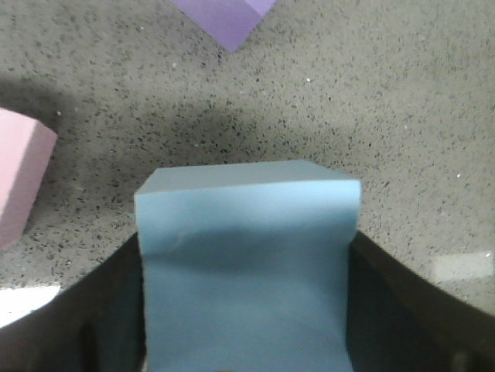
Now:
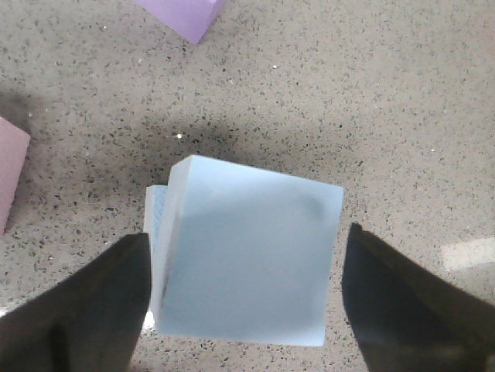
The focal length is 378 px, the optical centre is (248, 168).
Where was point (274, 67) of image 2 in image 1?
[308, 80]
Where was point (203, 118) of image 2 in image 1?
[232, 127]
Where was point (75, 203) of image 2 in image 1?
[98, 207]
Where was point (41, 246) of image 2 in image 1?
[60, 249]
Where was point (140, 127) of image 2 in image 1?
[169, 133]
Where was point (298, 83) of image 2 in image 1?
[330, 98]
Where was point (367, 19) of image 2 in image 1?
[404, 38]
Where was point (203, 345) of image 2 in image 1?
hidden
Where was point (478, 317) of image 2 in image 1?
on the gripper
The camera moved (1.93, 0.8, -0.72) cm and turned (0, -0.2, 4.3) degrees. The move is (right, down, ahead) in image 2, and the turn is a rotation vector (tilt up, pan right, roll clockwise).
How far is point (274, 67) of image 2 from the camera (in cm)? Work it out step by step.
Same point in image 1: (308, 80)
Lens distortion: small
With the camera's turn undone = (308, 80) rotated by (0, 0.2, -4.3) degrees = (303, 76)
Shift in x = 303 - 274 = 29 px
Pixels from centre = 303 - 248 = 55 px
Depth = (focal length * move right - pixels from centre * move ahead) / shift = (378 * 1.93 - 55 * (-0.72)) / 29 = (729.54 - (-39.6)) / 29 = 769.14 / 29 = 26.5 cm
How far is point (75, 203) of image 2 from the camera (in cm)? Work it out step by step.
Same point in image 1: (98, 207)
Lens distortion: small
With the camera's turn undone = (98, 207) rotated by (0, 0.2, -4.3) degrees = (103, 218)
Shift in x = 103 - 75 = 28 px
Pixels from centre = 103 - 248 = -145 px
Depth = (focal length * move right - pixels from centre * move ahead) / shift = (378 * 1.93 - (-145) * (-0.72)) / 28 = (729.54 - 104.4) / 28 = 625.14 / 28 = 22.3 cm
